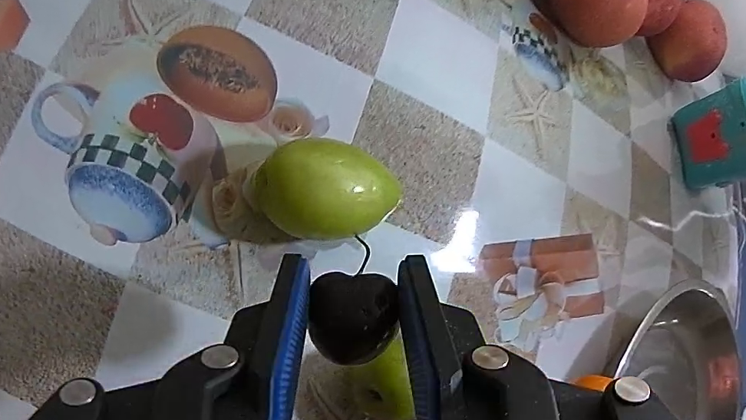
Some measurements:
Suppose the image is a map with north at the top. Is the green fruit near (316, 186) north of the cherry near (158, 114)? No
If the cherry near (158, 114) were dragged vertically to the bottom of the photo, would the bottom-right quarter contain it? No
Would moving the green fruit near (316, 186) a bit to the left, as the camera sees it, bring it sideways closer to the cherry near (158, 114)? Yes
